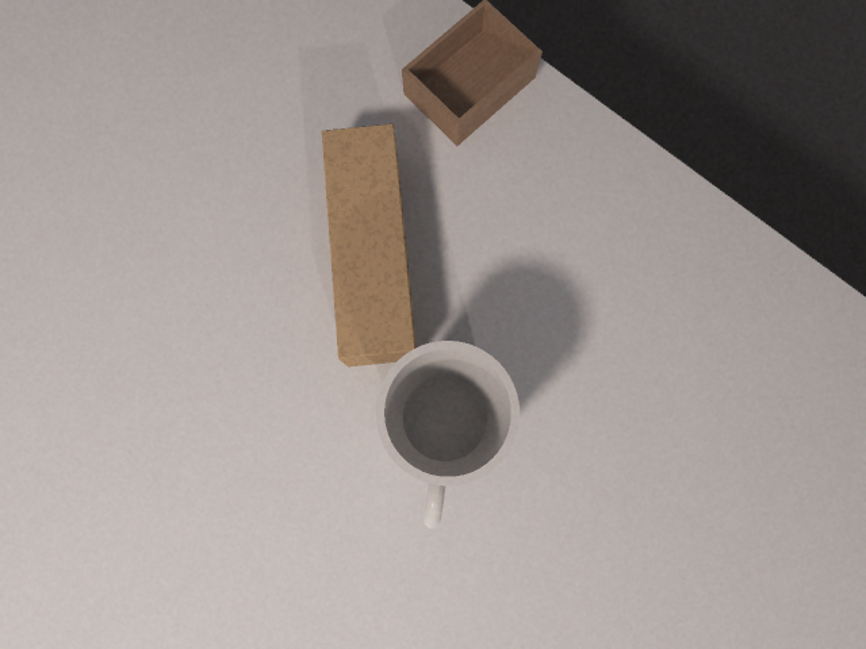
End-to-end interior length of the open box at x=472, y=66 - 7.7 cm
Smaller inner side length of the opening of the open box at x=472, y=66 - 5.3 cm
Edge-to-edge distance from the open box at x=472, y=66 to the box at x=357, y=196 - 3.7 cm
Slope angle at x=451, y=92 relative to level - 0 degrees
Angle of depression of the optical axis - 79 degrees
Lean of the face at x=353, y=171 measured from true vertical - 90 degrees
